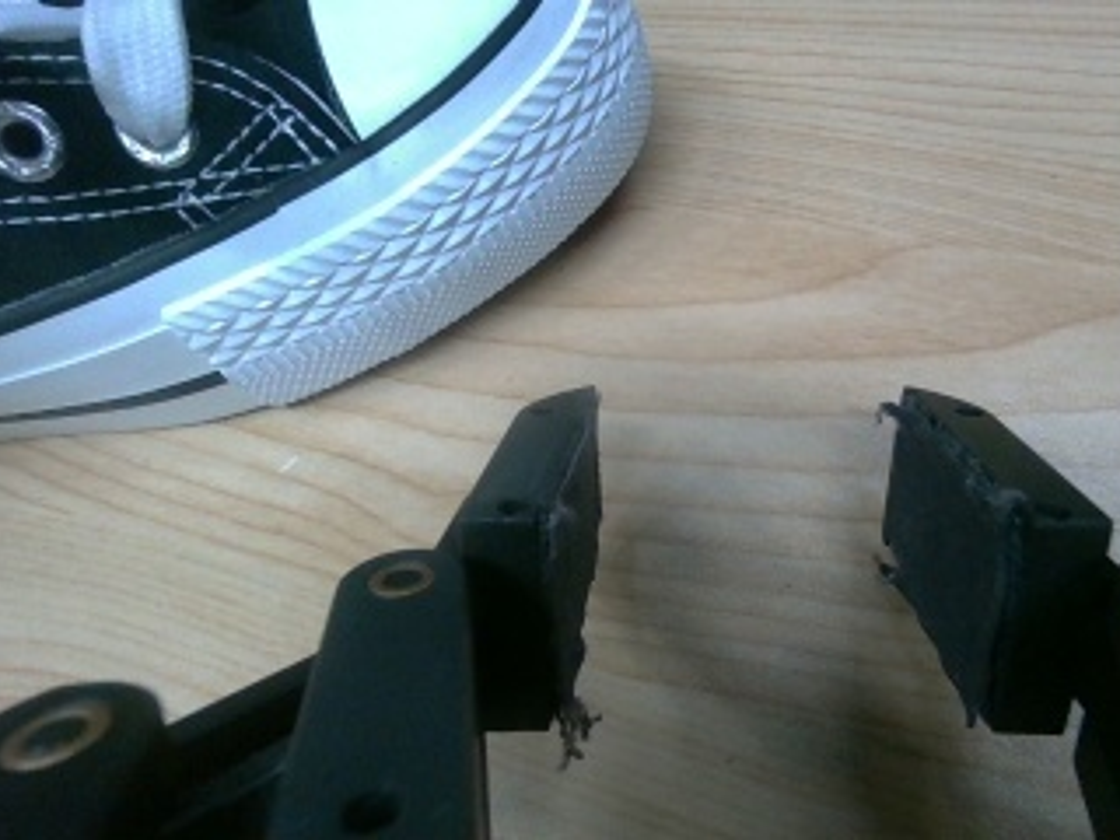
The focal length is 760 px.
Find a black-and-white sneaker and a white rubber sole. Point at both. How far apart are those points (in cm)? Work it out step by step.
Black-and-white sneaker: at (253, 183), depth ≈ 10.7 cm
White rubber sole: at (407, 239), depth ≈ 11.3 cm
Difference in the image plane ≈ 2.1 cm
Depth difference = 11.3 - 10.7 = 0.6 cm
Straight-line distance = √(difference in the image plane² + depth difference²) = √(2.1² + 0.6²) = 2.2 cm
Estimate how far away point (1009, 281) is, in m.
0.132
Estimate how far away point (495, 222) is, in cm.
11.8
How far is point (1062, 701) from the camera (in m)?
0.071
